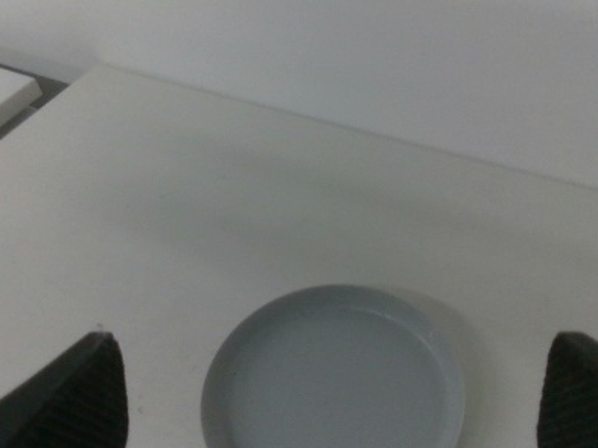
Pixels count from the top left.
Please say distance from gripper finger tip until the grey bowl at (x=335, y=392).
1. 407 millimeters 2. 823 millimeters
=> 1.
